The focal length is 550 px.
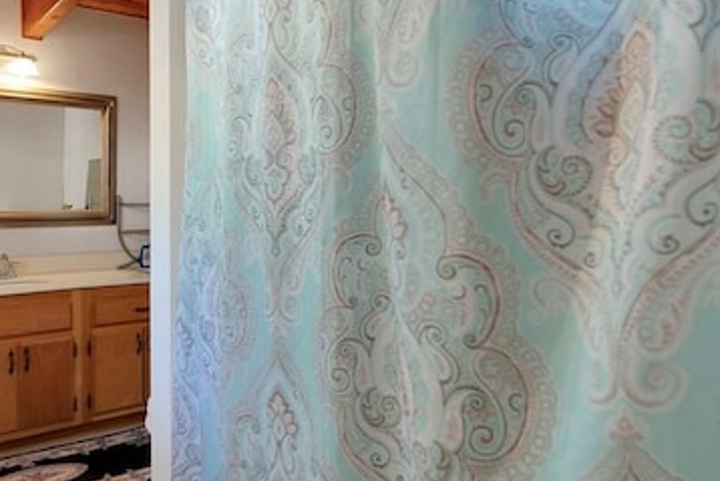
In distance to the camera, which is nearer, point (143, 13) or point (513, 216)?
point (513, 216)

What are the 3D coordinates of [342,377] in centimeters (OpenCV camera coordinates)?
(-4, 22, 94)

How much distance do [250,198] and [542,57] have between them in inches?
23.8

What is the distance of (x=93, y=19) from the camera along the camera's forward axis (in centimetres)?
318

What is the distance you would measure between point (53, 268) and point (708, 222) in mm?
3293

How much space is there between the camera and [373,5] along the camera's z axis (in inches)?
34.6

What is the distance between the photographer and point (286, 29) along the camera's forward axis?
101 cm

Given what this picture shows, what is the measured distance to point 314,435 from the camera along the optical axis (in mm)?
989

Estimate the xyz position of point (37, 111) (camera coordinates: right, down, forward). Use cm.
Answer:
(-195, -78, 297)

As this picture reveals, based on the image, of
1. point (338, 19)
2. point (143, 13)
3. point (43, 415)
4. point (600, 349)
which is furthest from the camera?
point (143, 13)

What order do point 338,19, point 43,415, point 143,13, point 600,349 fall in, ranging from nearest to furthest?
point 600,349 → point 338,19 → point 43,415 → point 143,13

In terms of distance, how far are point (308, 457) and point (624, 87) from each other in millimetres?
754

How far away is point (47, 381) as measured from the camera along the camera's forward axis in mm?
2608

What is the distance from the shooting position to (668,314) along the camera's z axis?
0.67 meters

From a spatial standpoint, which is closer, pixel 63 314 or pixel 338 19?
pixel 338 19

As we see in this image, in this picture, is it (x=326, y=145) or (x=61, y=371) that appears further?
(x=61, y=371)

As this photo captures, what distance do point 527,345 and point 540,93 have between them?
0.32 m

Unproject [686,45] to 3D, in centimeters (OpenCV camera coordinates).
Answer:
(33, -21, 64)

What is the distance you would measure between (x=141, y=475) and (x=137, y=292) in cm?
96

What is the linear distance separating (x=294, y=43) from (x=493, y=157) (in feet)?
1.49

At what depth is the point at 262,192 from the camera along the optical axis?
1.09m

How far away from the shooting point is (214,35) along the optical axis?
1238 millimetres

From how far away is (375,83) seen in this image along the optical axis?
0.88 meters
